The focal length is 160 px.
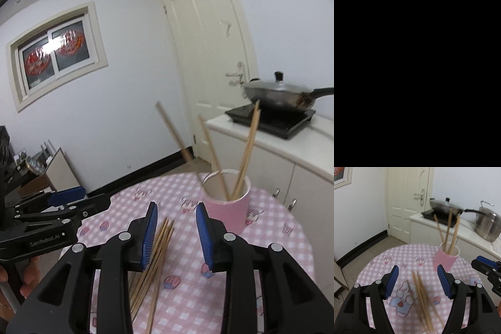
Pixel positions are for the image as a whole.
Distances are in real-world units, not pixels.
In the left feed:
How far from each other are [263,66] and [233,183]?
833 millimetres

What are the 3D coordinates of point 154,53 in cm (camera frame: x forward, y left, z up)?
(131.6, 14.9, 115.4)

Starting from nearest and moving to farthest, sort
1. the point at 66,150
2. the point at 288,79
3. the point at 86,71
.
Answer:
1. the point at 288,79
2. the point at 86,71
3. the point at 66,150

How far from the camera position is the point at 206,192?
0.261 m

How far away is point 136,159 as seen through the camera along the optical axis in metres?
1.748

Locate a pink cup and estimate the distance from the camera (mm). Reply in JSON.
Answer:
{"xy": [227, 210], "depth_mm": 219}

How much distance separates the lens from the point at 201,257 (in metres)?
0.252

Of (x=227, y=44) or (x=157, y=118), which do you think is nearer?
(x=227, y=44)

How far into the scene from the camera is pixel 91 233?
0.358m

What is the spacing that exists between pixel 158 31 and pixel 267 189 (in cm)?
172.6

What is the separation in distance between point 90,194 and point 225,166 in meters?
1.566

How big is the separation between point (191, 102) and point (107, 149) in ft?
3.242

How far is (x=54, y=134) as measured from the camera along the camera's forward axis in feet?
4.143

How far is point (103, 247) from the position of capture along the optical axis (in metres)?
0.067

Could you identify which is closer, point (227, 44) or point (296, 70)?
point (296, 70)

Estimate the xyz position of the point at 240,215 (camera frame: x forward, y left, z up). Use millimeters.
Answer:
(231, -118, -78)

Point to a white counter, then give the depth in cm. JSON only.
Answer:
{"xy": [304, 154], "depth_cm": 30.1}

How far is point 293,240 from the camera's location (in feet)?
0.671

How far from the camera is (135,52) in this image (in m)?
1.252

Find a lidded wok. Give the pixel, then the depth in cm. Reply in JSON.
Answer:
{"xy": [279, 95], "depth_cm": 37.2}
